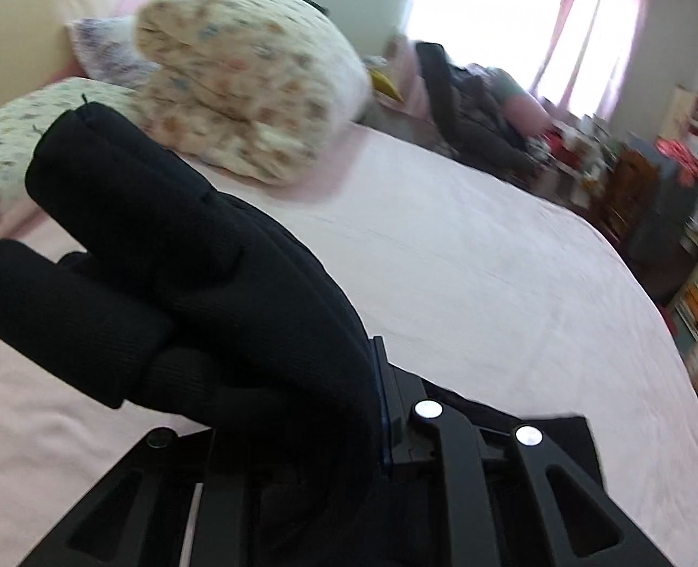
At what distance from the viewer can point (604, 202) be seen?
5.332ft

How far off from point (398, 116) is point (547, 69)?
1168 millimetres

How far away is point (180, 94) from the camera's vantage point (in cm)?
54.2

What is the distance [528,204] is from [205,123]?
3.405ft

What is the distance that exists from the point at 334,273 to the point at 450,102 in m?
1.341

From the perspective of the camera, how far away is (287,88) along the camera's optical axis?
504 millimetres

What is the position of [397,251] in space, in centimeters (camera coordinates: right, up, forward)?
(8.3, 5.4, 55.9)

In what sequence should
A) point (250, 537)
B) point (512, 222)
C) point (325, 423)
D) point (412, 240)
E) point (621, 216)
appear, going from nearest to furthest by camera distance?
point (250, 537) < point (325, 423) < point (412, 240) < point (512, 222) < point (621, 216)

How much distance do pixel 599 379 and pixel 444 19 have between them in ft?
7.466

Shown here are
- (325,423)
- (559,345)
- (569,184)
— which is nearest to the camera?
(325,423)

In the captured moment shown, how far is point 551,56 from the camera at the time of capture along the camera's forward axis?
1.535 meters

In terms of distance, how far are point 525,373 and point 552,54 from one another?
7.521ft

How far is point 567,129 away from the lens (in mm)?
1677

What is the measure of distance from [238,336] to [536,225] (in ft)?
3.426

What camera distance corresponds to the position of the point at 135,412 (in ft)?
0.763

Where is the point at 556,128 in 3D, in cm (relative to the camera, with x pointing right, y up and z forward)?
(144.7, 105.0, 177.3)

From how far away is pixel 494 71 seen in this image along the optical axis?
129.3cm

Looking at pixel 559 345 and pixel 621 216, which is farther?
pixel 621 216

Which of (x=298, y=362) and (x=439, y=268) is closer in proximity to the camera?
(x=298, y=362)

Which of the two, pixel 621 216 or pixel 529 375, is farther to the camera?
pixel 621 216

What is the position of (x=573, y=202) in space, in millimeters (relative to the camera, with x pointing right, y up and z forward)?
(1507, 524, 1803)

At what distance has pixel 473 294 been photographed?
52.5 cm

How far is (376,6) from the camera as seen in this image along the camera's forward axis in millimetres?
1664
